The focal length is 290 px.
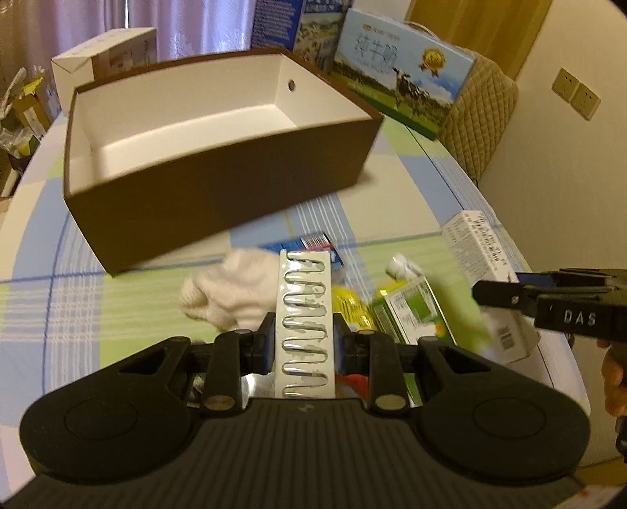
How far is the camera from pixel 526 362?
0.282m

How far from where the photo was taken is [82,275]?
0.811 ft

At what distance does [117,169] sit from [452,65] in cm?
58.9

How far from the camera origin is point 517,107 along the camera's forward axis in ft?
2.322

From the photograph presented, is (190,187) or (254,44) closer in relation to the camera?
(190,187)

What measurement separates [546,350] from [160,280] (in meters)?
0.512

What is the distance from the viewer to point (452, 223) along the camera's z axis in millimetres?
214

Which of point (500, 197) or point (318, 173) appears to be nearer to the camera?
point (318, 173)

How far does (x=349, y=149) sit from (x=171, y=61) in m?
0.287

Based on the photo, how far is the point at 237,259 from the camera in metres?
0.262

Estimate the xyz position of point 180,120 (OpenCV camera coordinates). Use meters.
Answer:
(-0.205, -0.209, 0.413)

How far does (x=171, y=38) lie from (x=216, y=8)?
0.247 meters

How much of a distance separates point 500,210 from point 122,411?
3.686 ft

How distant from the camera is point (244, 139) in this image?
0.230 meters

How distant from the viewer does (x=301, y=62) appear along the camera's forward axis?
387 millimetres

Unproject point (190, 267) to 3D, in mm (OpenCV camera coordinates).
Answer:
(-119, 20, 286)

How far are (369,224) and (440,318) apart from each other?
0.161m

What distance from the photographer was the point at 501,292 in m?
0.169

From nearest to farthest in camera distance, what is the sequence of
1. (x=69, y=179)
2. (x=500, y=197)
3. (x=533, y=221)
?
(x=69, y=179) → (x=533, y=221) → (x=500, y=197)

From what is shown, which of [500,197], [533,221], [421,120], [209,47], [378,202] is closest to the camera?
[378,202]

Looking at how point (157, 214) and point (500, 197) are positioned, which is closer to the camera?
point (157, 214)

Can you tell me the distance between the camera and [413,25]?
1.472 feet

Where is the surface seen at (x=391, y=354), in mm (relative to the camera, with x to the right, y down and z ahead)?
(27, 33, 85)
